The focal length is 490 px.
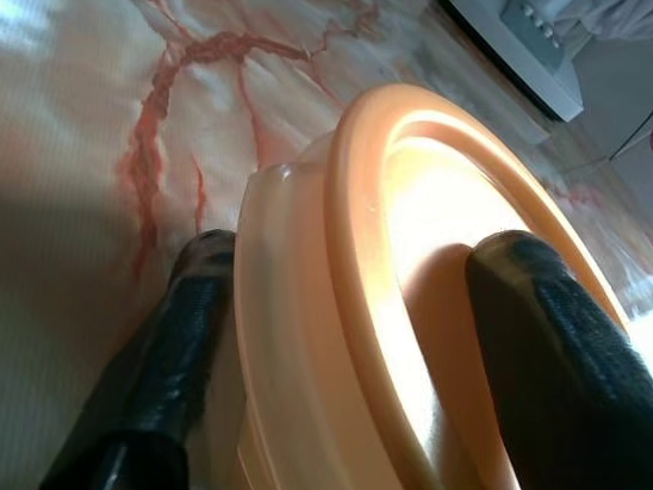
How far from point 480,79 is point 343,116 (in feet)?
1.435

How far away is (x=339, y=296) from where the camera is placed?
0.218ft

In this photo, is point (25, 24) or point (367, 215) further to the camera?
point (25, 24)

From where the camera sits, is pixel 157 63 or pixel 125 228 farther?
pixel 157 63

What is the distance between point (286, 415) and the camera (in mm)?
66

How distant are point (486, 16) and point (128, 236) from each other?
1.760 ft

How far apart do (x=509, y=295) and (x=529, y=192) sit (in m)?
0.075

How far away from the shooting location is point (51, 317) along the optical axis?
10.2 centimetres

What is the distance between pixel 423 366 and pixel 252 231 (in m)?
0.035

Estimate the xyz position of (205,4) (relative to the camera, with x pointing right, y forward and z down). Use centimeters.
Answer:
(-5.4, 21.3, -10.7)

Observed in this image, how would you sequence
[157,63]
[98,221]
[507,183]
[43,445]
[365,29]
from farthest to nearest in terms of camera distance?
1. [365,29]
2. [157,63]
3. [507,183]
4. [98,221]
5. [43,445]

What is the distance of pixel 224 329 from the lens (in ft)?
0.258

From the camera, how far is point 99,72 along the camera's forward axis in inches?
5.88

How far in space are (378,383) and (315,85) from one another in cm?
20.2

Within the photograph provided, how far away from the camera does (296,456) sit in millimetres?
64

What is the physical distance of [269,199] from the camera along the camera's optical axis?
0.279 feet

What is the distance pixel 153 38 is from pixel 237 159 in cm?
5.7

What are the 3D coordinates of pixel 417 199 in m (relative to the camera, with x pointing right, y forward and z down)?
(0.021, 0.112, -0.010)

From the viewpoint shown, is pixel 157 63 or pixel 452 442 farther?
pixel 157 63

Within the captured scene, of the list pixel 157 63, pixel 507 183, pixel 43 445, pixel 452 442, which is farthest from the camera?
pixel 157 63

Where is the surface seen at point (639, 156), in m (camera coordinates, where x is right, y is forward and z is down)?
(0.545, 0.829, -0.154)

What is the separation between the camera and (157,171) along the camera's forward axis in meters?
0.143

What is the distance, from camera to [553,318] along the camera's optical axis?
67 mm
